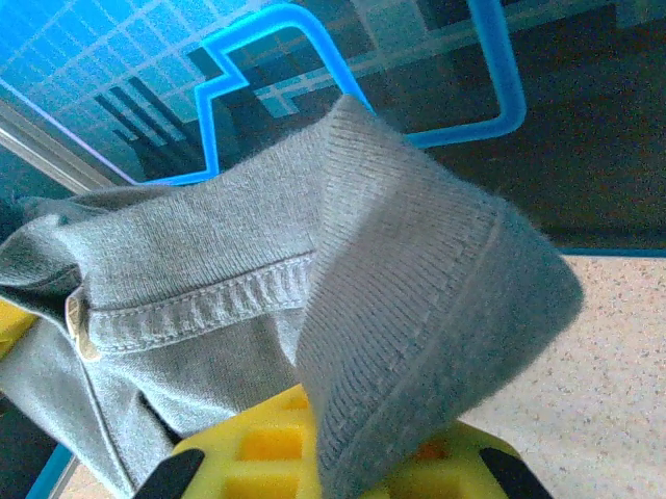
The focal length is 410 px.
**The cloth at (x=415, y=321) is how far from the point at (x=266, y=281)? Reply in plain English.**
46 millimetres or so.

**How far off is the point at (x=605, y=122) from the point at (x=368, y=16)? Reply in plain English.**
approx 173 millimetres

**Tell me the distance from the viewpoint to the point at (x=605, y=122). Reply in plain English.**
The point at (x=605, y=122) sits about 270 millimetres away.

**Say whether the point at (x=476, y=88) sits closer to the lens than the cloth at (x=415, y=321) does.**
No

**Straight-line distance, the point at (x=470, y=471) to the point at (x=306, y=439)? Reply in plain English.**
~26 millimetres

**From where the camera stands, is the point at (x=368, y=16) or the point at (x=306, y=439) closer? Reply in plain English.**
The point at (x=306, y=439) is the nearer one.

